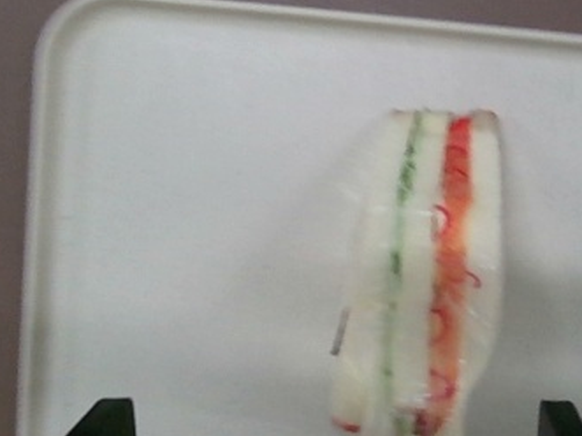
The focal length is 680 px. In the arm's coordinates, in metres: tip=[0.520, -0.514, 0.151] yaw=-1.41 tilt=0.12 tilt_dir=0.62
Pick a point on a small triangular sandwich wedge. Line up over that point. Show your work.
Small triangular sandwich wedge: pixel (414, 289)
Going straight down, the gripper lands at: (375, 310)
Gap right in the picture ≈ 0.016 m
Gap up in the picture ≈ 0.009 m
Picture right, in the arm's axes = (cos(yaw), sin(yaw)) = (cos(-1.41), sin(-1.41)) = (0.160, -0.987)
Picture up, in the arm's axes = (-sin(yaw), cos(yaw)) = (0.987, 0.160)
Move = gap right · picture right + gap up · picture up = 0.016 · (0.160, -0.987) + 0.009 · (0.987, 0.160) = (0.011, -0.014) m
Goal = tip + move = (0.520, -0.514) + (0.011, -0.014) = (0.531, -0.528) m
Distance to move = √(0.011² + (-0.014)²) = 0.018 m
Already lined up (within 0.02 m)? 0.018 < 0.02, so yes
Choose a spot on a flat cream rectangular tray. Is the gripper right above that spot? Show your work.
Flat cream rectangular tray: pixel (141, 218)
Going straight down, the gripper lands at: (375, 310)
Gap right in the picture ≈ -0.110 m
Gap up in the picture ≈ 0.033 m
Picture right, in the arm's axes = (cos(yaw), sin(yaw)) = (cos(-1.41), sin(-1.41)) = (0.160, -0.987)
Picture up, in the arm's axes = (-sin(yaw), cos(yaw)) = (0.987, 0.160)
Move = gap right · picture right + gap up · picture up = -0.110 · (0.160, -0.987) + 0.033 · (0.987, 0.160) = (0.015, 0.114) m
Goal = tip + move = (0.520, -0.514) + (0.015, 0.114) = (0.535, -0.400) m
Distance to move = √(0.015² + 0.114²) = 0.115 m
Lined up (within 0.02 m)? 0.115 ≥ 0.02, so no
